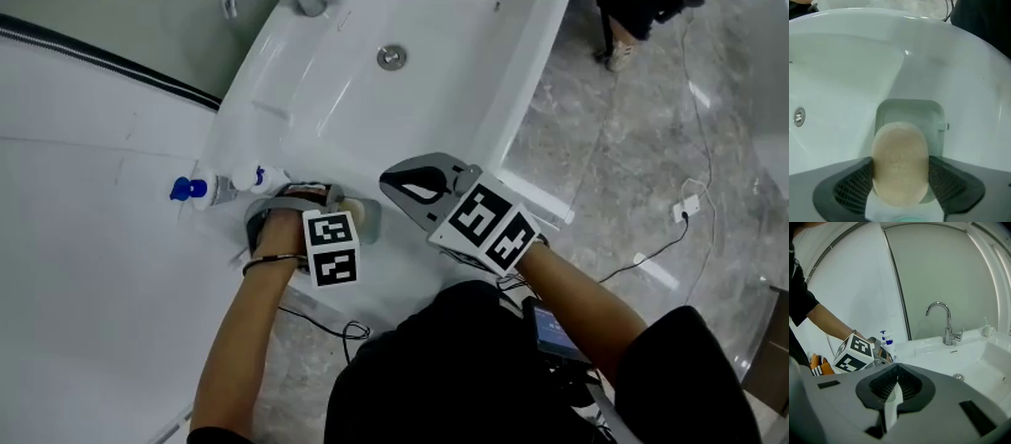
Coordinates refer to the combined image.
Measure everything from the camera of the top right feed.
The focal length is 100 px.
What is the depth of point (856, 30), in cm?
15.2
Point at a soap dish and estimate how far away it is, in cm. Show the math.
Location: (911, 112)
Endpoints: (875, 114), (944, 131)
Apparent size = √((944 − 875)² + (131 − 114)²) = 71 px
Physical size ≈ 8.3 cm
Depth = focal length × physical size ÷ apparent size = 100 × 8.3 ÷ 71 = 11.7 cm
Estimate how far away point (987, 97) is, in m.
0.113
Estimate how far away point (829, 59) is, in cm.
14.4
